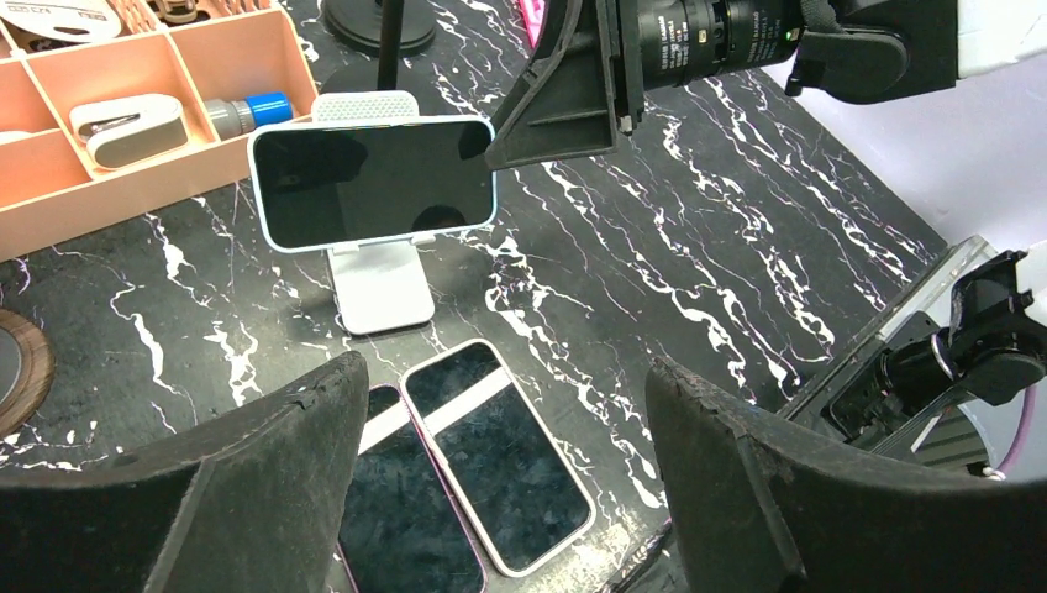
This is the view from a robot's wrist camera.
the phone at x=525, y=500 grip opening (m) = 0.075
the phone at x=525, y=500 length (m) = 0.150
which farther the phone at x=525, y=500 or the round stand at x=361, y=25 = round stand
